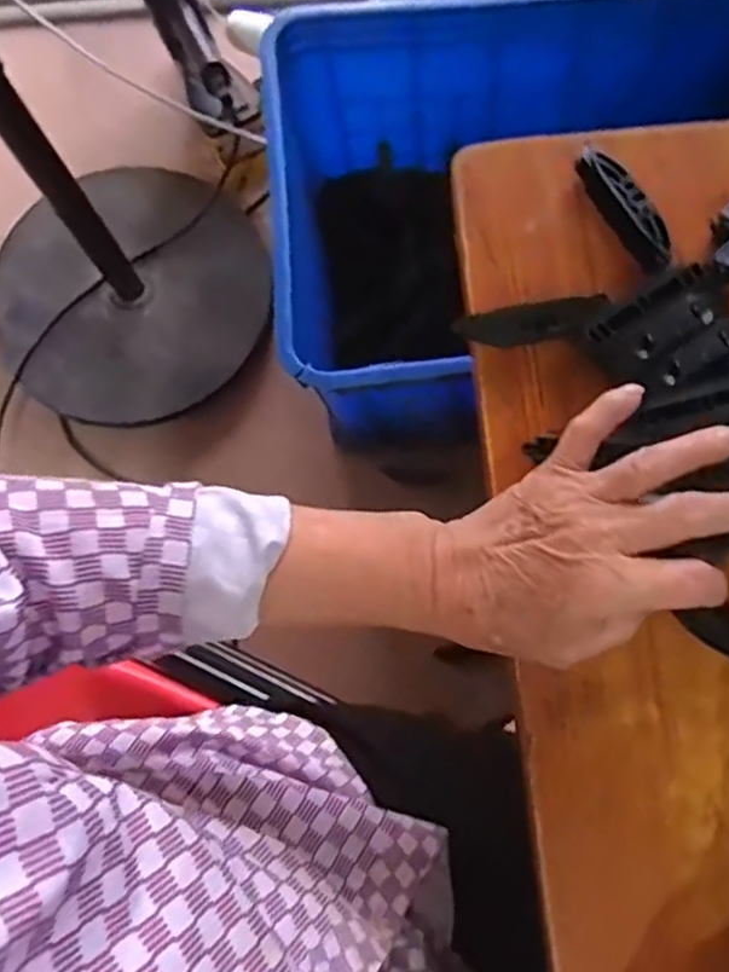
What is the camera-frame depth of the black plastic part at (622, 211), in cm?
41.0
